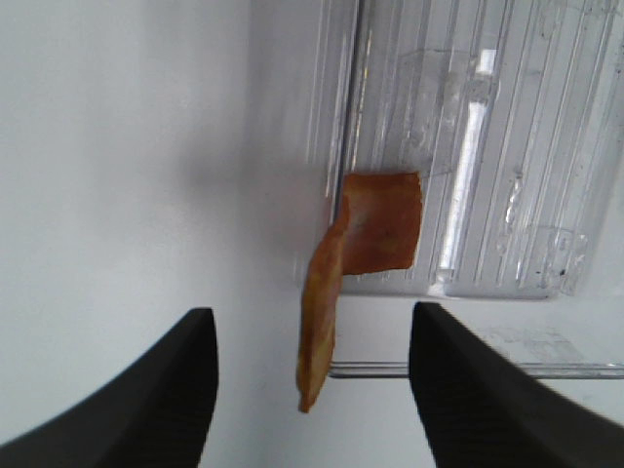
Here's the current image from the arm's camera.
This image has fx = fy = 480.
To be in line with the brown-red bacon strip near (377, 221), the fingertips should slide one inch to the right.
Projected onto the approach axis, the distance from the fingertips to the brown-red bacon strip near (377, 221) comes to three inches.
